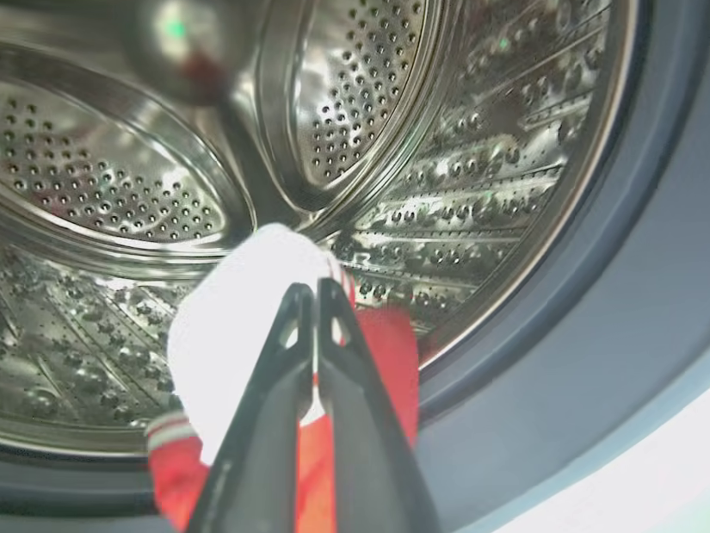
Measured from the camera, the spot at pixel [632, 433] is 19cm away.
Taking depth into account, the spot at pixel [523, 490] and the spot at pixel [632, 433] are 5cm apart.
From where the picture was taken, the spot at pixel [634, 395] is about 19cm away.
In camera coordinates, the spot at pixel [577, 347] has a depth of 22cm.
